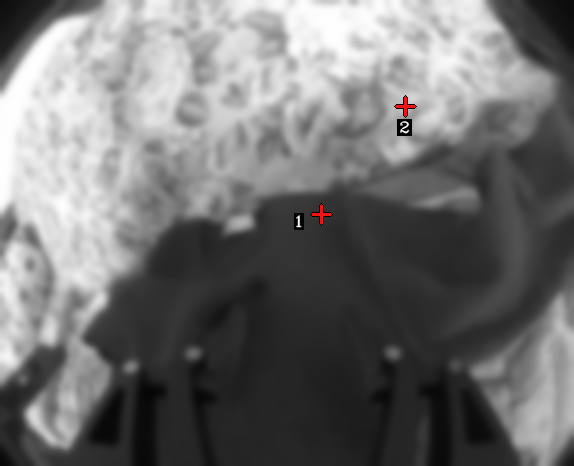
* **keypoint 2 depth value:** 17cm
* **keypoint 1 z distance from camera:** 21cm
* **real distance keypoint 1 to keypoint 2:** 15cm
